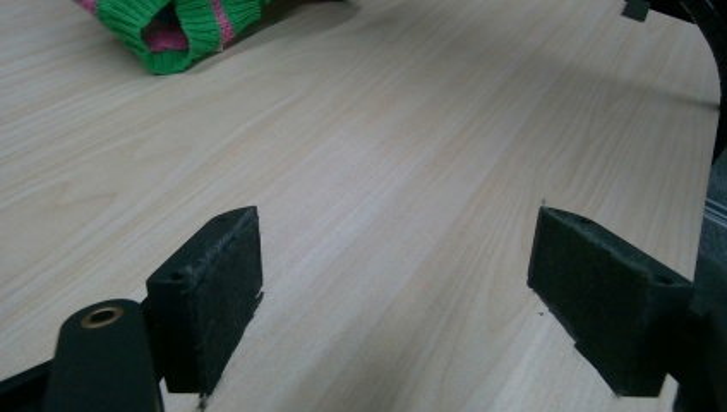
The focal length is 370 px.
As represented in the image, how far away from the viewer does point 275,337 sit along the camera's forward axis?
0.140m

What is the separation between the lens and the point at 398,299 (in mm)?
154

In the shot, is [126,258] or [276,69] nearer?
[126,258]

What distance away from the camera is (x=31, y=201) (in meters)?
0.165

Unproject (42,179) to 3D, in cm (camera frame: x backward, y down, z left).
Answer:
(-17.2, -1.3, 15.0)

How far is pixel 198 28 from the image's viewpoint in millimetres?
222

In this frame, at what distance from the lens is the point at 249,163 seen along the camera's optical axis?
0.191m

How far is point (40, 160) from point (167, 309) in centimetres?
17.2

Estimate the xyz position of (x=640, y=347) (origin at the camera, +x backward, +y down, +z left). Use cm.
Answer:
(-6.4, 2.5, -4.8)

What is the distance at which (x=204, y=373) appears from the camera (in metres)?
0.069

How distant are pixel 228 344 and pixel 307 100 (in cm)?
17.4

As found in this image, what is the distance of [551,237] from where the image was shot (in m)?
0.087

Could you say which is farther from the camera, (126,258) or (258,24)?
(258,24)

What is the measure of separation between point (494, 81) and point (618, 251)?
0.213 metres

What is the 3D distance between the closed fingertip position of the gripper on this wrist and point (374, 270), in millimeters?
52

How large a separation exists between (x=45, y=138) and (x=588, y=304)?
0.794ft

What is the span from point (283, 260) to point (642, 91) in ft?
0.920

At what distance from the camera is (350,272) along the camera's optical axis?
160mm

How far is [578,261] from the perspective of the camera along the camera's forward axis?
0.079 meters

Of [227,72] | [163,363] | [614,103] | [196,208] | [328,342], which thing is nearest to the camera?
[163,363]

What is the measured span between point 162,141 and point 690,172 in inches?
11.85

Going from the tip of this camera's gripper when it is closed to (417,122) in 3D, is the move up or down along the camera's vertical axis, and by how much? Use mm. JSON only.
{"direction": "up", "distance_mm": 57}

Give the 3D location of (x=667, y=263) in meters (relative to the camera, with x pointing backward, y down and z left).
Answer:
(-0.177, 0.027, -0.146)

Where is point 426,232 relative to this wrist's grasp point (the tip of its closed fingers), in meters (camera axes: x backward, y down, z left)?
(-0.062, 0.005, -0.020)

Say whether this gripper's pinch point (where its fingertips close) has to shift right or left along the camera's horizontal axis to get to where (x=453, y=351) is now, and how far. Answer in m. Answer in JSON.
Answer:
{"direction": "right", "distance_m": 0.025}

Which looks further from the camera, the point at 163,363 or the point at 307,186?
the point at 307,186

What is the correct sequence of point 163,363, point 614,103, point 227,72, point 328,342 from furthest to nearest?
1. point 614,103
2. point 227,72
3. point 328,342
4. point 163,363
